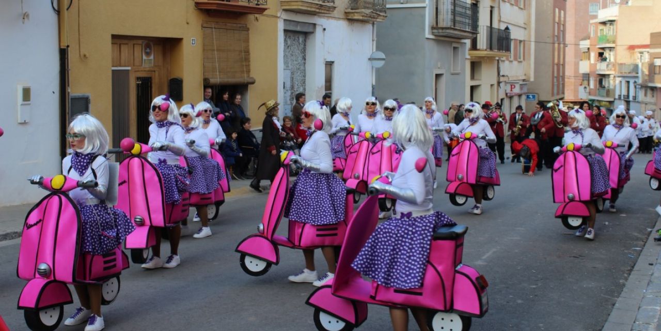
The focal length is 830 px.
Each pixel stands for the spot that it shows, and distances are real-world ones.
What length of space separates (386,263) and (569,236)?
242 inches

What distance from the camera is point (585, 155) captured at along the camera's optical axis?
10523mm

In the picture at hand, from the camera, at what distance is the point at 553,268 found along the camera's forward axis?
8.95 metres

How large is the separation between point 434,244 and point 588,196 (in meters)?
5.46

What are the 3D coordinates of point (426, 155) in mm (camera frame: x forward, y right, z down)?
(5656, 652, -69)

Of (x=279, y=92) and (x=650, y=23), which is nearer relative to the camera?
(x=279, y=92)

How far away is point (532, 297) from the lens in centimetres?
766

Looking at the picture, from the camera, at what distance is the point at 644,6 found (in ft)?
247

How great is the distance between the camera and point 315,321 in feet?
19.4

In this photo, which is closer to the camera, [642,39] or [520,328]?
[520,328]

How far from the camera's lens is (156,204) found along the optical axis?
7.98m

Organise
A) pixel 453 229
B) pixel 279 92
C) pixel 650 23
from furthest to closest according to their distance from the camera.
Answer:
pixel 650 23
pixel 279 92
pixel 453 229

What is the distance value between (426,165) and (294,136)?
40.6 ft

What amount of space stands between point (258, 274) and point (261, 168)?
284 inches

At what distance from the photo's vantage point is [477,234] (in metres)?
11.0

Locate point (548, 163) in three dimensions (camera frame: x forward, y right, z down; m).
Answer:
(21.98, 5.76, -0.06)

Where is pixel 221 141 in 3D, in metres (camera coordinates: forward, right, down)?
(11.37, -1.49, -0.32)

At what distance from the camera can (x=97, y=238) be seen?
6027 mm

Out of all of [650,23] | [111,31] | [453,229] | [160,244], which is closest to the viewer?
[453,229]

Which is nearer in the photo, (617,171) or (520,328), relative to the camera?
(520,328)

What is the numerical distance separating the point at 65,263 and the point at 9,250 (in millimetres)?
4251

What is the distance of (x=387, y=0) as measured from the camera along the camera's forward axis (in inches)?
1302

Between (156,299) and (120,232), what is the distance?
3.93 feet
